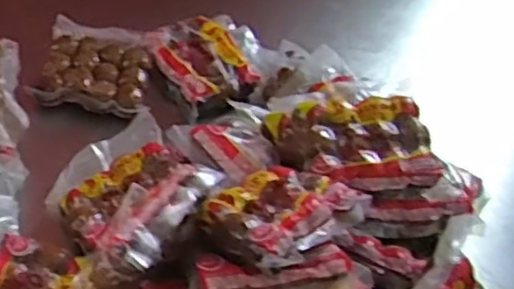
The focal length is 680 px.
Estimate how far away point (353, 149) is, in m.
0.613
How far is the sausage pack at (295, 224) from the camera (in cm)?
55.7
